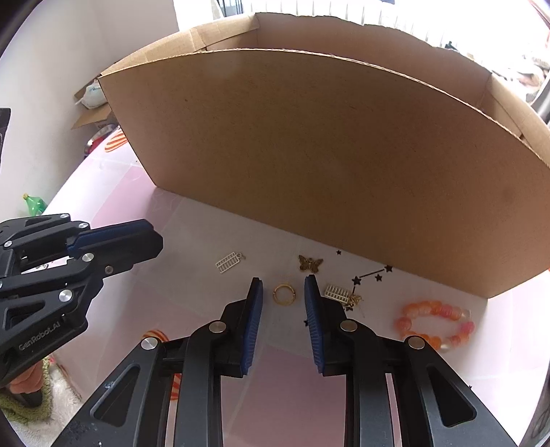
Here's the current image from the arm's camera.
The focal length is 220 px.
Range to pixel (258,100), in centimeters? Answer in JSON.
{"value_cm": 8.0}
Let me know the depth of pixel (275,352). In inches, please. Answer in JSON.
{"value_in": 4.5}
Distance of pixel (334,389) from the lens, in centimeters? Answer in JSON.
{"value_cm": 9.8}
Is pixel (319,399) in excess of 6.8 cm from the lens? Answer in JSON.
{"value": true}
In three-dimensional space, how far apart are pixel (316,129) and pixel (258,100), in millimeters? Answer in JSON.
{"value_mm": 27}
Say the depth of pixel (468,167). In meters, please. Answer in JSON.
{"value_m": 0.059}
